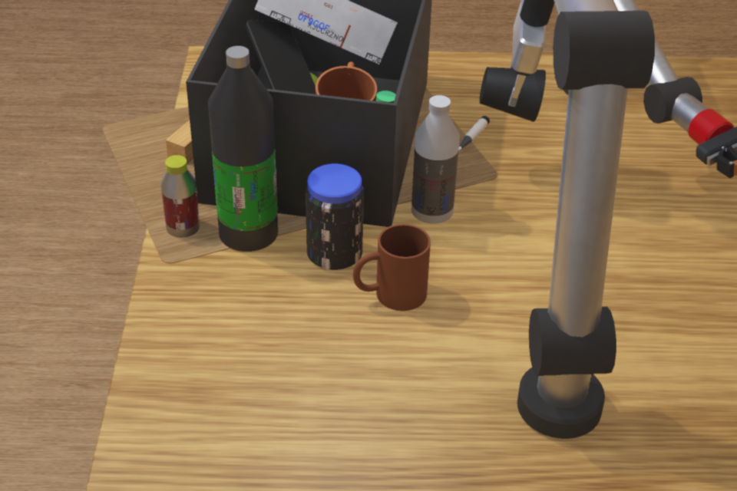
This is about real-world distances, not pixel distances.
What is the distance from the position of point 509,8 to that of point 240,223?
2.10 meters

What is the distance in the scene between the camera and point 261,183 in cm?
166.3

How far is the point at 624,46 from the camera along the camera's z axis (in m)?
1.22

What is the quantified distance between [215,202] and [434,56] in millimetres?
563

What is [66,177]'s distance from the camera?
291.9cm

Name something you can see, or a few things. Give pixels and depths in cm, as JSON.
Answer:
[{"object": "cup", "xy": [503, 89], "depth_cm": 176.4}, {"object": "box", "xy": [335, 24], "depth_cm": 182.4}]

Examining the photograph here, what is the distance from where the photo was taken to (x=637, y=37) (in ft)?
4.00

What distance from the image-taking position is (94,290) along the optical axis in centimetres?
261.6

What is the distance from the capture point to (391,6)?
1.99 meters

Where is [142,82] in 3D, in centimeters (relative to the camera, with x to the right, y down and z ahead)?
(-61.7, -44.5, 324.4)

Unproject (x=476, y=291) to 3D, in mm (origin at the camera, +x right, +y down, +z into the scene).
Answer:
(153, 65, 1682)

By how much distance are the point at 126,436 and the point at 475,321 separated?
0.49 metres

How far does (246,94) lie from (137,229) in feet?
4.16

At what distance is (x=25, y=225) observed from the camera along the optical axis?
109.44 inches

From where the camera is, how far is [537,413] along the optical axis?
4.816 feet

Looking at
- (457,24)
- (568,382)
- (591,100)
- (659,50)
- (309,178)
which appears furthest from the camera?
(457,24)

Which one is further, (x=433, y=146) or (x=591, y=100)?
(x=433, y=146)

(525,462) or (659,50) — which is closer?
(525,462)
